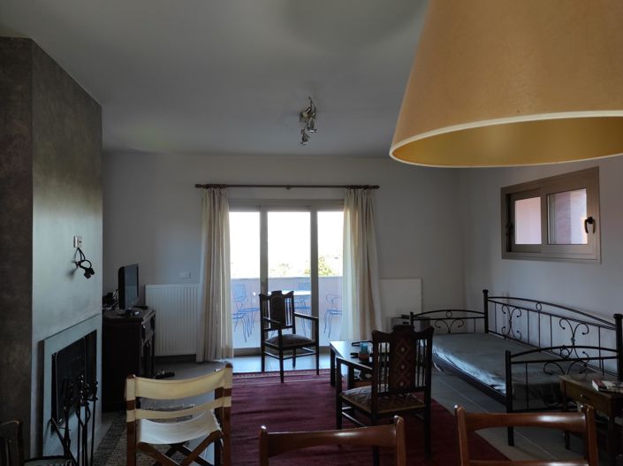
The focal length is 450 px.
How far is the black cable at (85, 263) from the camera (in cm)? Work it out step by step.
Edges: (75, 249), (94, 275)
True span ~ 23.8 cm
Span in pixels = sqrt((94 - 75)**2 + (275 - 249)**2) = 32 px
Distance = focal length * true span / span in pixels = 450 * 23.8 / 32 = 334.7 cm
